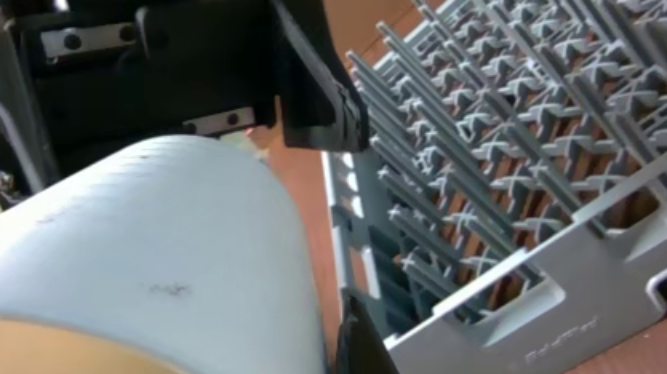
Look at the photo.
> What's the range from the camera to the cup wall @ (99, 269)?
Close to 6.5 centimeters.
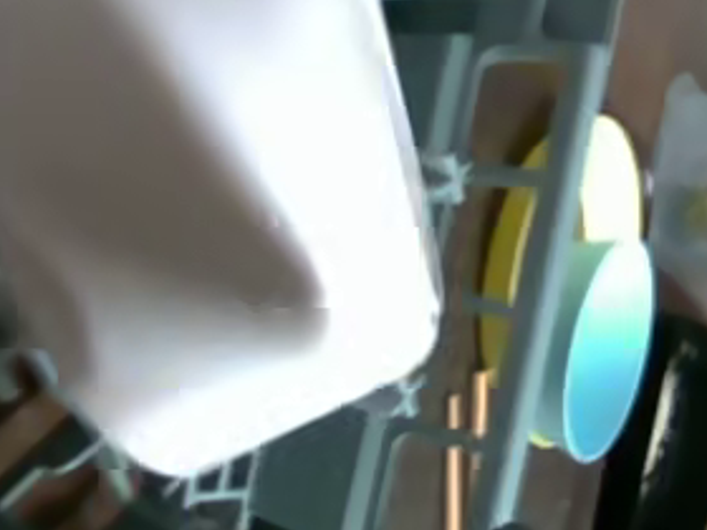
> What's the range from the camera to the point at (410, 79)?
Close to 26.3 centimeters.
